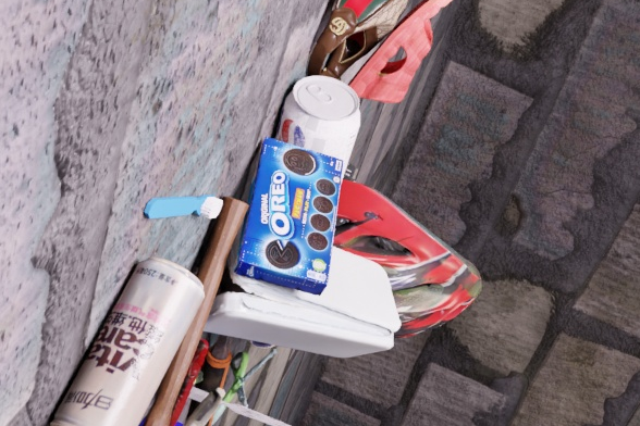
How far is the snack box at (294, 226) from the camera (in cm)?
92.0
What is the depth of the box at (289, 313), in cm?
98.0
